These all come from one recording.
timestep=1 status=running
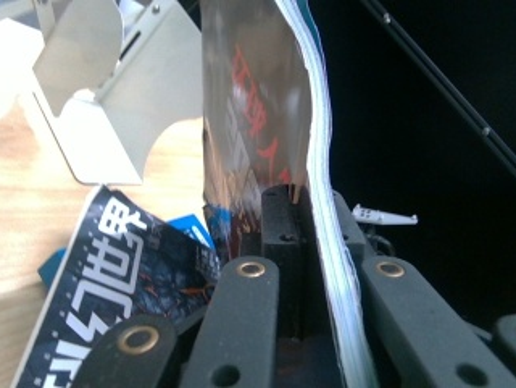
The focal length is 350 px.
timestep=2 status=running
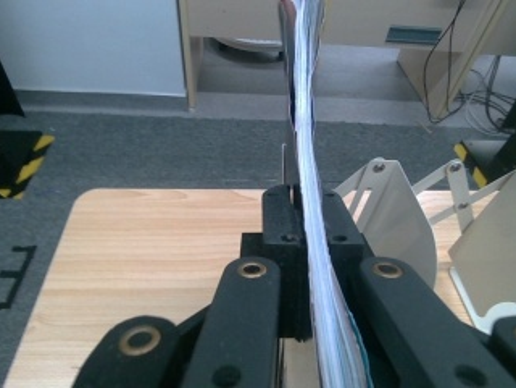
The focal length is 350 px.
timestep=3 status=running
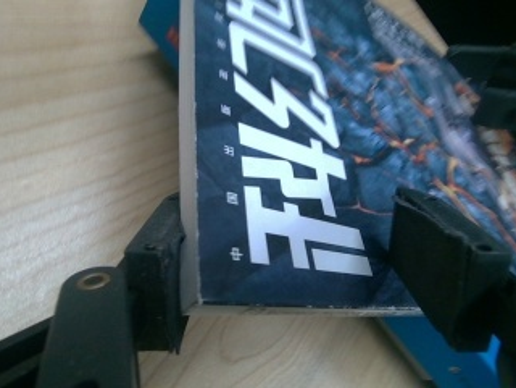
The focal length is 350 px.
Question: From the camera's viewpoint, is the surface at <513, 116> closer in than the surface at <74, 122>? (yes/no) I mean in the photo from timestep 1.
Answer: no

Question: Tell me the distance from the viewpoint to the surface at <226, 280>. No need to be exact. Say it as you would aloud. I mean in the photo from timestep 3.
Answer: eight centimetres

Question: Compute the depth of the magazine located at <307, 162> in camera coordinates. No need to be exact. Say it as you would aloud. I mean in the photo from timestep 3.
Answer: ten centimetres

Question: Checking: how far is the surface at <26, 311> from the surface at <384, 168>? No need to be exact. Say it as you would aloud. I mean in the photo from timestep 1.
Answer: one hundred sixteen centimetres

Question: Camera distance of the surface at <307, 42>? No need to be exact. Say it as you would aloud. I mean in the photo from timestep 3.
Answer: fifteen centimetres

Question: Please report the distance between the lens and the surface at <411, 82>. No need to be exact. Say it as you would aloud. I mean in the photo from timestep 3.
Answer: nineteen centimetres

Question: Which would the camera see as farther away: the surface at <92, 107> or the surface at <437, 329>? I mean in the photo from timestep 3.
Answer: the surface at <92, 107>

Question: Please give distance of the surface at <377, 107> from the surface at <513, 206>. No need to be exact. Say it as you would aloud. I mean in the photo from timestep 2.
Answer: one hundred fifty-three centimetres

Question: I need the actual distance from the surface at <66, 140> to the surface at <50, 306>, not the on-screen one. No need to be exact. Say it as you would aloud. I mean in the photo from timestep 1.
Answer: twenty-three centimetres

